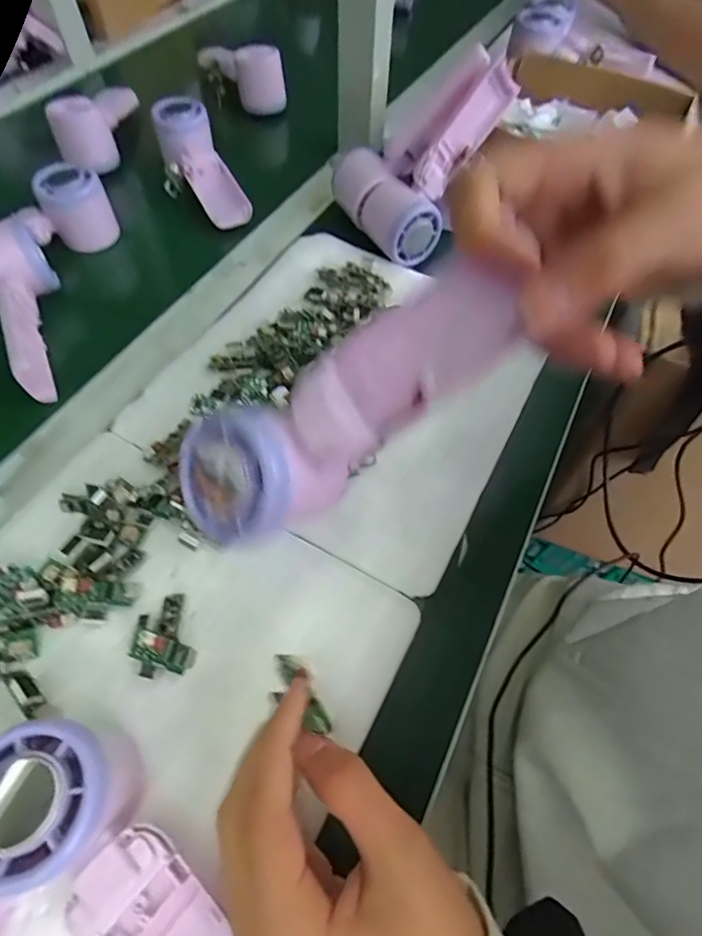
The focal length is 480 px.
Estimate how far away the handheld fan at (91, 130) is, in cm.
50.9
